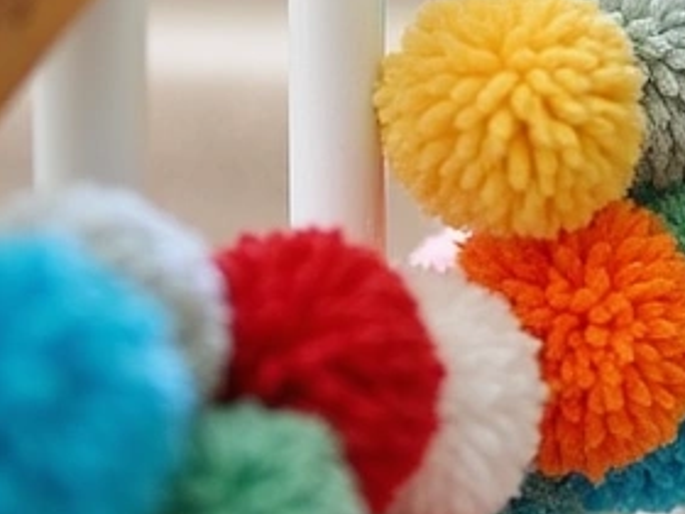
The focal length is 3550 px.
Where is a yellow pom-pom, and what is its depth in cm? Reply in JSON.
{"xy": [512, 111], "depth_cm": 89.2}
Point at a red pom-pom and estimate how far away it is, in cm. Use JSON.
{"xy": [336, 348], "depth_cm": 79.7}
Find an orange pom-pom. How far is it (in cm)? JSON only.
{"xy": [603, 334], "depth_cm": 90.4}
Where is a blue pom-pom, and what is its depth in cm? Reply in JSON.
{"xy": [35, 407], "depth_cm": 70.8}
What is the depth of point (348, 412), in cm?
79.5
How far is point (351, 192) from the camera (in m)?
0.922
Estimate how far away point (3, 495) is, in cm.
70.3
